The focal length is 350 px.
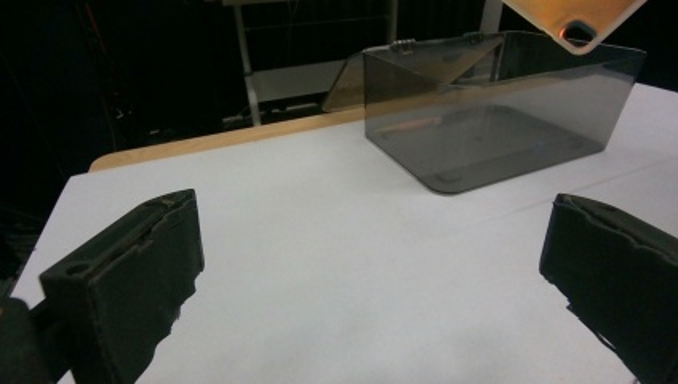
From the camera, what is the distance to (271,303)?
0.723 ft

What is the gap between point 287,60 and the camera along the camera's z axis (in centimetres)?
180.5

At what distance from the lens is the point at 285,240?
27.1 cm

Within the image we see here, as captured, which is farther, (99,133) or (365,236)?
(99,133)

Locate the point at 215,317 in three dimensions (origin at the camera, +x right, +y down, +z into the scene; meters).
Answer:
(-0.076, 0.077, 0.213)

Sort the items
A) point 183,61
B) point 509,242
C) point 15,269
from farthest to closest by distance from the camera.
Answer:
point 183,61 → point 15,269 → point 509,242

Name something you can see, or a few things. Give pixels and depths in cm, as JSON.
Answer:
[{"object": "box", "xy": [498, 120], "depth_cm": 28.4}, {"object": "case", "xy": [570, 18], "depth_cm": 32.0}]

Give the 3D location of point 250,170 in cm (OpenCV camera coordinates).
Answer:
(-9.4, -2.3, 36.8)

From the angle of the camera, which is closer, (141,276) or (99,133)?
(141,276)

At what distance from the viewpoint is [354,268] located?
0.244m

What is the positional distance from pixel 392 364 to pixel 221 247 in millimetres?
154

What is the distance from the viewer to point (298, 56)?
1815 millimetres

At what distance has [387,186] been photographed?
329 millimetres

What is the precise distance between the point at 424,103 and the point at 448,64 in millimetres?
183

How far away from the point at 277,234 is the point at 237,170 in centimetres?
12.3

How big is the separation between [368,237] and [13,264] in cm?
139.6

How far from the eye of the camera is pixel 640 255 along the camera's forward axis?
6.6 centimetres

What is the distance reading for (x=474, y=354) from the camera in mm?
186
